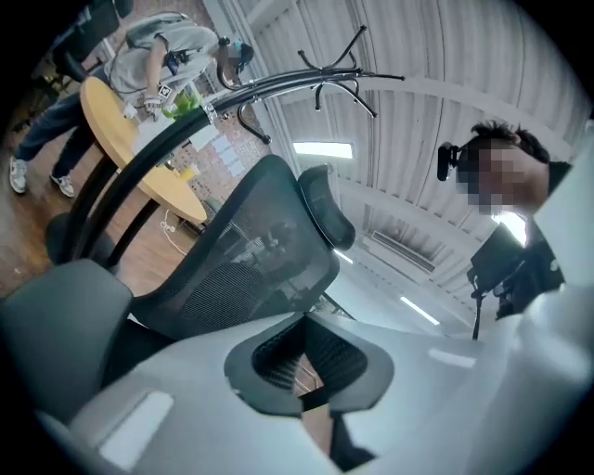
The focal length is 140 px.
Depth check: is point [270, 248] in front of the backrest at [240, 260] from the camera's point of view?
(a) No
(b) Yes
(a) No
Estimate the distance from the camera to point [355, 220].
(a) 1.57 m
(b) 2.99 m
(b) 2.99 m
how about point [372, 148], is it farther than 4 m from the camera
(a) Yes
(b) No
(b) No
What's the camera's distance to point [218, 162]?
(a) 0.27 m
(b) 1.06 m
(c) 2.09 m
(d) 0.54 m
(c) 2.09 m
Which is further off, point [395, 278] or point [292, 114]?
(a) point [395, 278]
(b) point [292, 114]
(a) point [395, 278]
Depth to point [379, 129], please.
(a) 1.41 m
(b) 2.53 m
(a) 1.41 m
